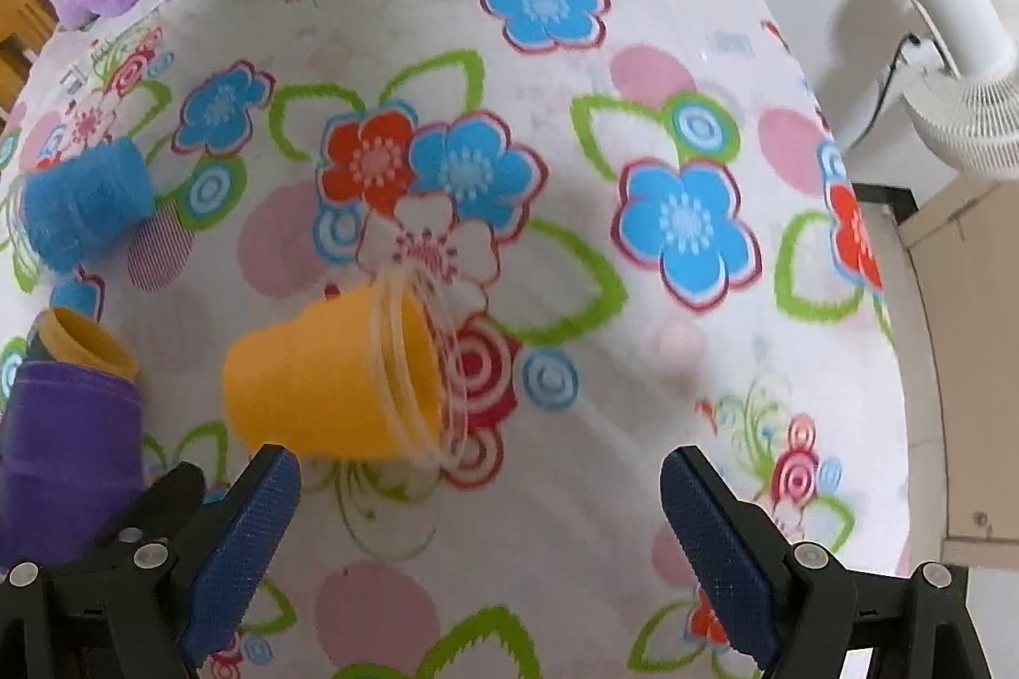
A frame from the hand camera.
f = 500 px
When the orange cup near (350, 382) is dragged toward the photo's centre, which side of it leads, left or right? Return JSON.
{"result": "right"}
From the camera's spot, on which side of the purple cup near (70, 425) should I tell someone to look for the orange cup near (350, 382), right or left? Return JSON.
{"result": "right"}
